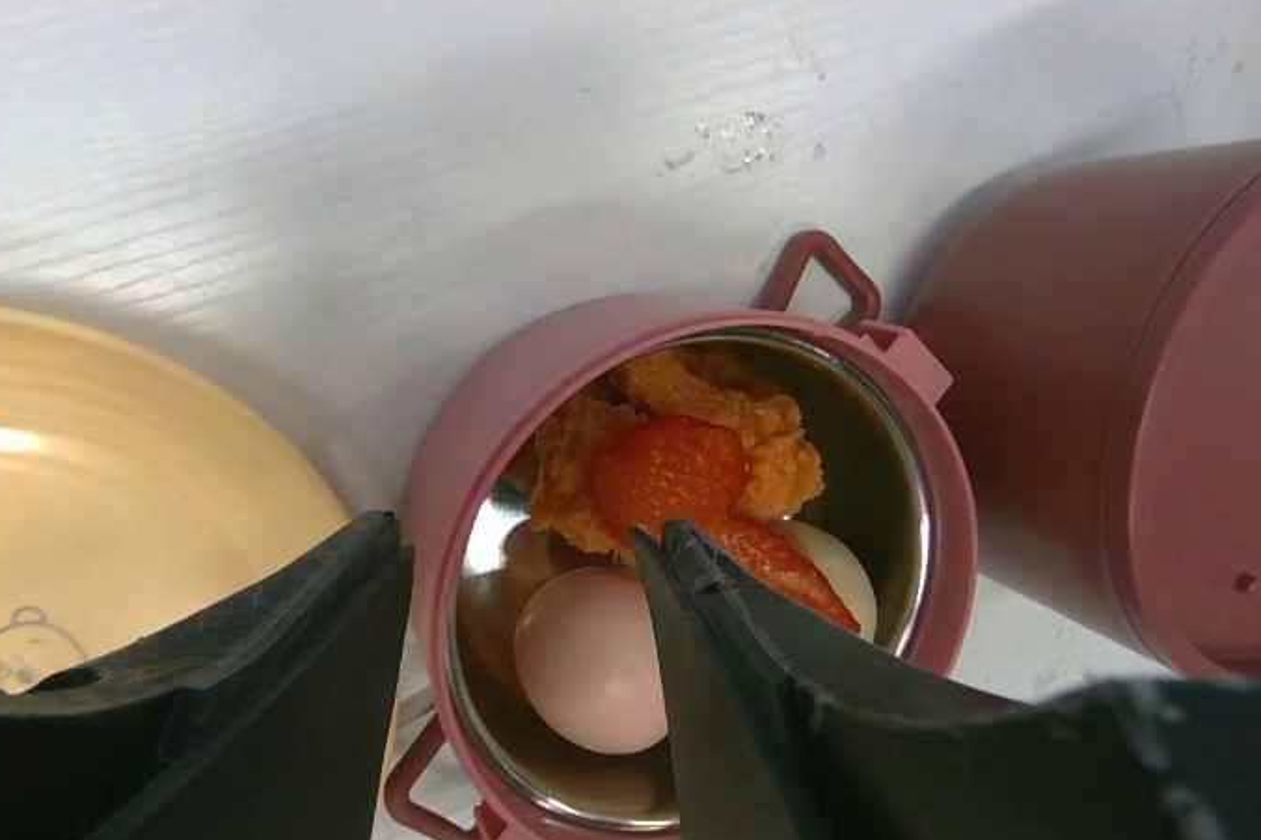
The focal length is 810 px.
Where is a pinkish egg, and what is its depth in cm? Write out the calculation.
Location: (585, 630)
Edge pixels: (573, 571), (600, 753)
Apparent size = √((600 − 573)² + (753 − 571)²) = 184 px
Real size ≈ 5.1 cm
Distance = focal length × real size / apparent size = 810 × 5.1 / 184 = 22.5 cm
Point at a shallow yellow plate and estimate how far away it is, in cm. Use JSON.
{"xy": [36, 494], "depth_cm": 19.9}
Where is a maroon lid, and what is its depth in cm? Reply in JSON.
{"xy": [1226, 503], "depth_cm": 20.2}
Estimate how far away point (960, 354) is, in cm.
23.0
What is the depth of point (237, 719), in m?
0.07
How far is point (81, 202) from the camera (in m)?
0.19
